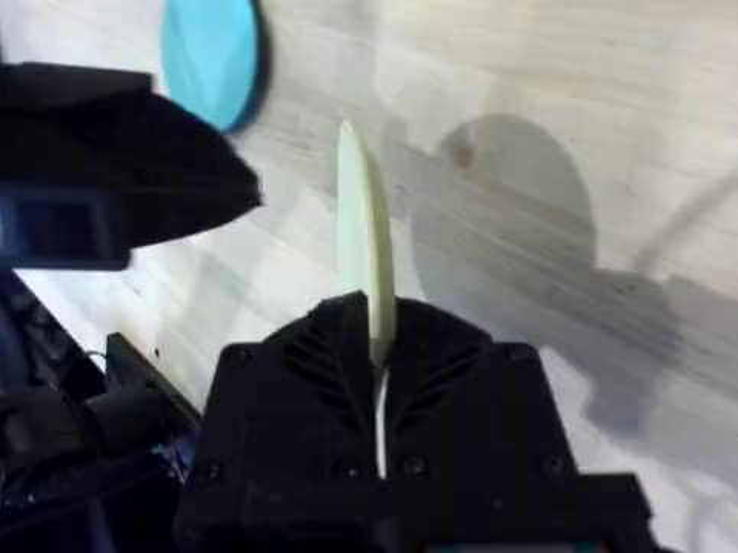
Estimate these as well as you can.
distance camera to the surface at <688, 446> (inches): 9.1
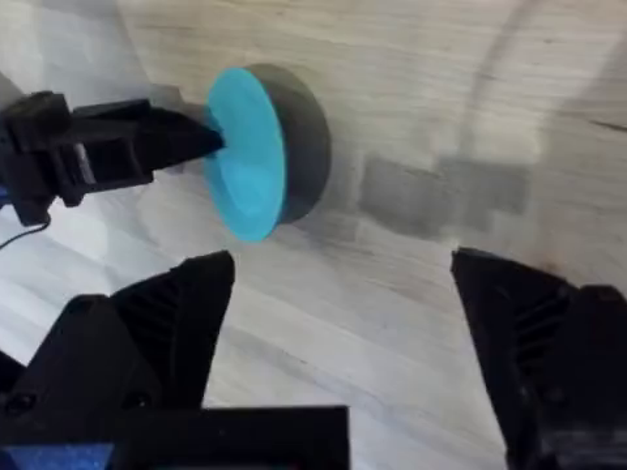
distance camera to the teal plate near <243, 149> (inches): 13.2
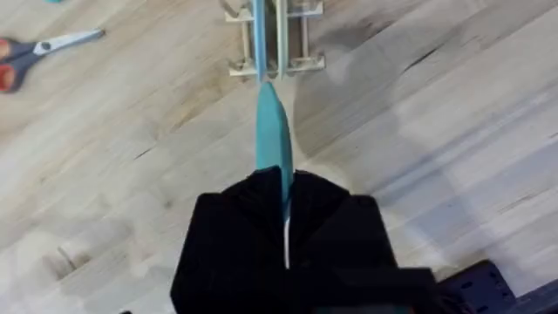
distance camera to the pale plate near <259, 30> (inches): 12.5
